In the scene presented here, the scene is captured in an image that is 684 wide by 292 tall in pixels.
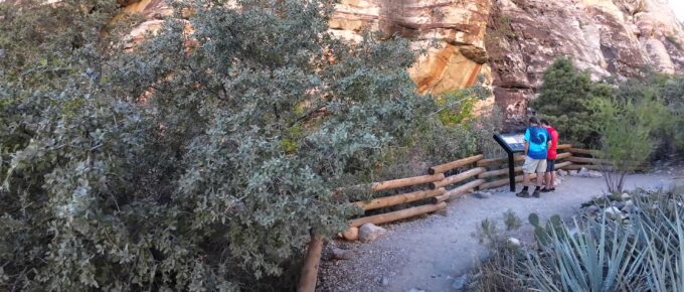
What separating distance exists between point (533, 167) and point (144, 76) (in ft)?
25.6

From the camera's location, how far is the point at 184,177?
360 cm

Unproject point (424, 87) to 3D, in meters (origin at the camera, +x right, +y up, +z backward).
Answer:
(2.75, 1.95, -16.42)

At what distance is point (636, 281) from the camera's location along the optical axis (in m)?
4.34

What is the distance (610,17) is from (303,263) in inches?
909

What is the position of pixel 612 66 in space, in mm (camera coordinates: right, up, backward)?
(11554, 3378, -21219)

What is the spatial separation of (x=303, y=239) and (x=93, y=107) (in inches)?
70.0

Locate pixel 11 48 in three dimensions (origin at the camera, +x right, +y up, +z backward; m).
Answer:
(-6.60, 1.94, -9.91)

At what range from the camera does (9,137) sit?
3.68 meters

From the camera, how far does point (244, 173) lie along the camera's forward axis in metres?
3.46

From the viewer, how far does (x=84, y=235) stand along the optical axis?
3227 millimetres

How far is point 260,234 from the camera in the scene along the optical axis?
3.77 m

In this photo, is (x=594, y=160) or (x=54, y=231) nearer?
(x=54, y=231)

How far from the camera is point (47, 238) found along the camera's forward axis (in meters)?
3.86

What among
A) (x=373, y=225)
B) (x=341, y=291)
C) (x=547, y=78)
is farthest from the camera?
(x=547, y=78)

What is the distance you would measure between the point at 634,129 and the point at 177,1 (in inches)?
350

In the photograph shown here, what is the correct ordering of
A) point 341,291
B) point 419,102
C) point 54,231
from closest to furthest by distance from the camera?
point 54,231 < point 419,102 < point 341,291

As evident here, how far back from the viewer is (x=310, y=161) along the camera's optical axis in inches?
153

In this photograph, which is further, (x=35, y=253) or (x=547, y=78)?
(x=547, y=78)

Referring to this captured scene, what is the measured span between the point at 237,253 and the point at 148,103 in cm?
220

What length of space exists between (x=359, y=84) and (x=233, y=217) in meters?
1.80

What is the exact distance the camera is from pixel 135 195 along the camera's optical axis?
13.4 feet

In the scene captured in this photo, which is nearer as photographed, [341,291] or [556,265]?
[556,265]
